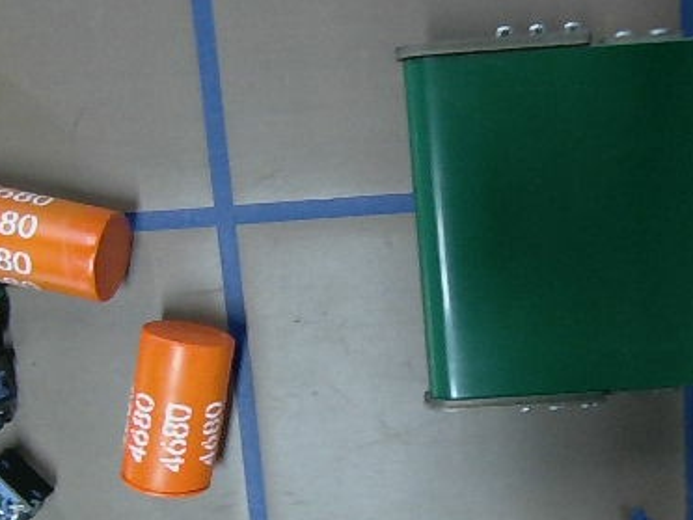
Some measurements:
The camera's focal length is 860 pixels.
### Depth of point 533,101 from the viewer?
~36.0 centimeters

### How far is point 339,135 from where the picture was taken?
~44.5 centimeters

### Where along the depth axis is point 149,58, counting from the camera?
~45.2 centimeters

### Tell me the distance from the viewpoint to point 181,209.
~46.0 centimeters

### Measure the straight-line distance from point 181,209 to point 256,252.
~4.4 centimeters

